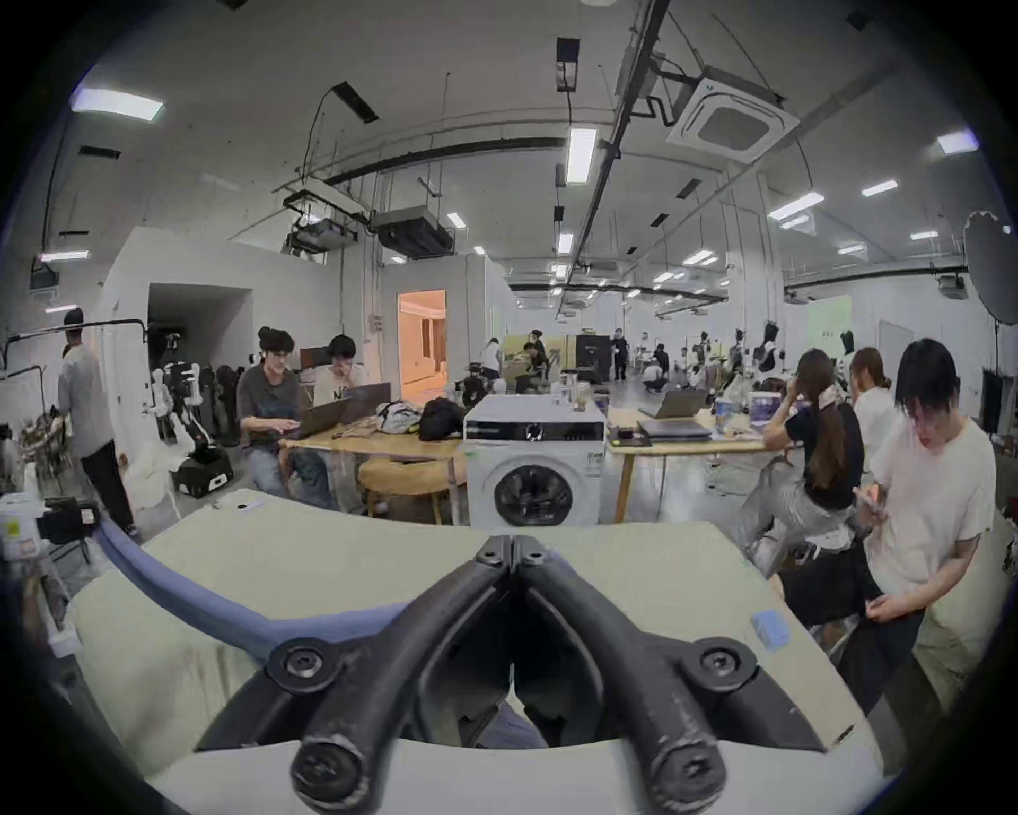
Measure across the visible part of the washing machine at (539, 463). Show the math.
Physical size ~ 57.1 cm
Opposite edges: (466, 462), (602, 464)
Size in pixels = sqrt((602 - 466)**2 + (464 - 462)**2) = 136 px
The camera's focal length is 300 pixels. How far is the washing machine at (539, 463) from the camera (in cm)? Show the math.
Distance = focal length * physical size / size in pixels = 300 * 57.1 / 136 = 126.0 cm
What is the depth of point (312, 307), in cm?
476.2
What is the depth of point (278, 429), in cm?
137.5
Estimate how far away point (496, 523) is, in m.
1.315
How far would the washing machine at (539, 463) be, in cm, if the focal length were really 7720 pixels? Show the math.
Distance = focal length * physical size / size in pixels = 7720 * 57.1 / 136 = 3241.3 cm
